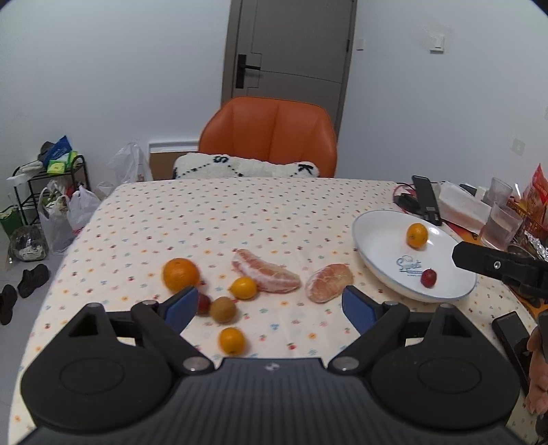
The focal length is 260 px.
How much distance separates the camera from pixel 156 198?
17.44 inches

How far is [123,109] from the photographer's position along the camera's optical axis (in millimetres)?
1331

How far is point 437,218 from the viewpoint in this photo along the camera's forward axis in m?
0.48

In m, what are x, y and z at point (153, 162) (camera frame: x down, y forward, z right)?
(-0.437, 1.504, -0.776)

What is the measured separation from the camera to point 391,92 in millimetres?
1181

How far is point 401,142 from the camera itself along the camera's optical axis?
118.3 cm

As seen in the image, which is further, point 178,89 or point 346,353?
point 178,89

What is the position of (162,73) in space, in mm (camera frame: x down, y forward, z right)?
(-983, 1288, -692)

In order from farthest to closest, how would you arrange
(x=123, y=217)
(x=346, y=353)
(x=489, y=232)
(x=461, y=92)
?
1. (x=461, y=92)
2. (x=489, y=232)
3. (x=123, y=217)
4. (x=346, y=353)

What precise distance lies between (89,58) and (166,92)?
649 millimetres

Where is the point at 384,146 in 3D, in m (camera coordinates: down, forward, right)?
(-0.482, 1.331, 0.651)

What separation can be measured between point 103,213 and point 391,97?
57.49 inches

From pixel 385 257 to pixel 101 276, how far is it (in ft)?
1.27

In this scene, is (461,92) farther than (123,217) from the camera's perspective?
Yes

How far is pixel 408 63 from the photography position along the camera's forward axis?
99.9 centimetres

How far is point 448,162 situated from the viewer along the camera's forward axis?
0.91 meters

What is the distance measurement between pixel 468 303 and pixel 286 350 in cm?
27.7

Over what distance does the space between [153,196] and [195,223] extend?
5.25 inches

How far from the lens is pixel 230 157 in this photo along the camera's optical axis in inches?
31.32

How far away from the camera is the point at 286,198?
489 mm

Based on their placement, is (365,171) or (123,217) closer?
(123,217)

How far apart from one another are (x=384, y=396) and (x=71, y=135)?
2014 millimetres

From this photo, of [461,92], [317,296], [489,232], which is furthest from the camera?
[461,92]
